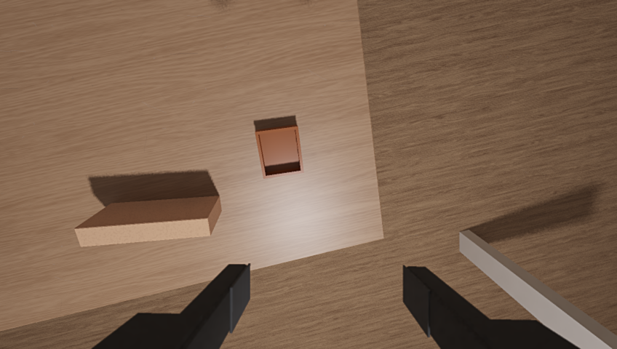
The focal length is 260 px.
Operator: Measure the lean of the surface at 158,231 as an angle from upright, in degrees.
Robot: around 90 degrees
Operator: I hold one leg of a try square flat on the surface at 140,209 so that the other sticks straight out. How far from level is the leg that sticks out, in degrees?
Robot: around 0 degrees
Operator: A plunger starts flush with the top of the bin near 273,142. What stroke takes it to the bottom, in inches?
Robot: around 0.7 inches
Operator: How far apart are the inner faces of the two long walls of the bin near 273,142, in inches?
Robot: around 2.2 inches
